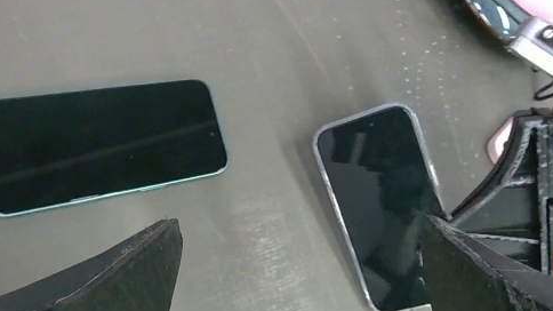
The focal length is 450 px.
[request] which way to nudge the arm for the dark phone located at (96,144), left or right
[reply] left
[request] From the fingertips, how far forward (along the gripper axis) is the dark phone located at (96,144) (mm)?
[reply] 110
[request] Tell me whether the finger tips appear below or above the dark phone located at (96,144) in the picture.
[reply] below
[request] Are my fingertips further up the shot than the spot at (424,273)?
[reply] yes
